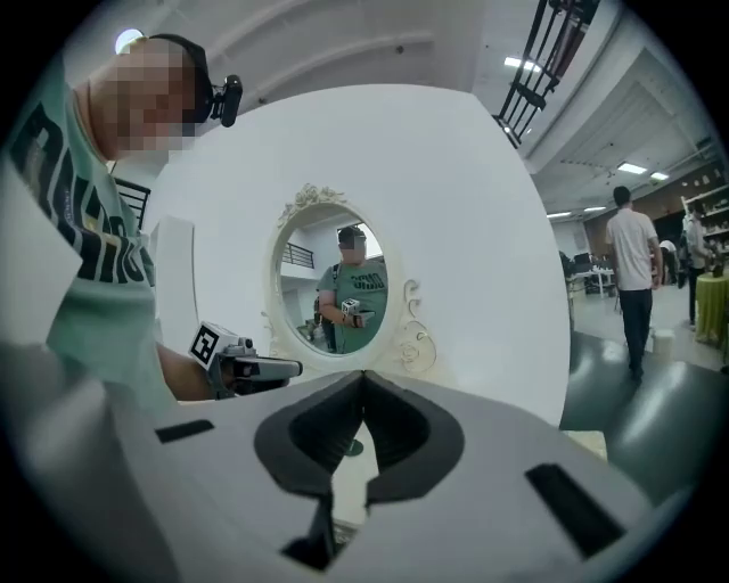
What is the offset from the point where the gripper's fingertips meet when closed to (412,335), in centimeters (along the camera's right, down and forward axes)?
(16.0, 9.3, 41.8)

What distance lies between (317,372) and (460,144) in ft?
3.45

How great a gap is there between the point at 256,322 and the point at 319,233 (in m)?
0.46

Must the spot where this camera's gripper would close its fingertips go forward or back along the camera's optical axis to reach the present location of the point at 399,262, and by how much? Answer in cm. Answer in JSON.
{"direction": "forward", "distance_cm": 42.6}

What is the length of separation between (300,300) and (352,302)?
0.732 ft

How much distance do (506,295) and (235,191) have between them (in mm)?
1308

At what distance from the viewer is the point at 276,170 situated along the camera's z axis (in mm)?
649

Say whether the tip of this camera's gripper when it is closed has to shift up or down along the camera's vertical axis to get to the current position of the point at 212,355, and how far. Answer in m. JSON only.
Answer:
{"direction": "down", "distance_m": 0.048}

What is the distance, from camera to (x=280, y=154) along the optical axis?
651mm

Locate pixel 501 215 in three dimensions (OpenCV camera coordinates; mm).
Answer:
(479, -258, 479)

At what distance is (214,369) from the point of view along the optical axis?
19.6 cm

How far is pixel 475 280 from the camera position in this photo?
49.4 cm

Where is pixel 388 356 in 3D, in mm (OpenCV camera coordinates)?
(81, 224, 544)

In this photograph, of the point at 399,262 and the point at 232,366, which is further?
the point at 399,262

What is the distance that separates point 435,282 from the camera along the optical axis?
517 mm

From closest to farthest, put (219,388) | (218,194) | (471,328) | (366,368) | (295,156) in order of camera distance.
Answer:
(219,388) < (471,328) < (366,368) < (295,156) < (218,194)

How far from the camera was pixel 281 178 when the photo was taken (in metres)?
0.64

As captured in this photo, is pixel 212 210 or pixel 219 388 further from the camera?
pixel 212 210

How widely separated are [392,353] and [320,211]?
584 mm

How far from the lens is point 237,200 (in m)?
0.71

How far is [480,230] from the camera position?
0.49 metres

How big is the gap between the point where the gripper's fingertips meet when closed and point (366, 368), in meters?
0.50

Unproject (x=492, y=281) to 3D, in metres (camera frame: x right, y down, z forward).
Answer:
(0.416, -0.025, 0.483)

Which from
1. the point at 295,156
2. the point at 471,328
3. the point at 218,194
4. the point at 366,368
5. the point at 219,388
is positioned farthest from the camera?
the point at 218,194

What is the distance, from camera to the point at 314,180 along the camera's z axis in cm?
59.8

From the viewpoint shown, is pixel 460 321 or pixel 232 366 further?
pixel 460 321

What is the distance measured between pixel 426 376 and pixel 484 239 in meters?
0.49
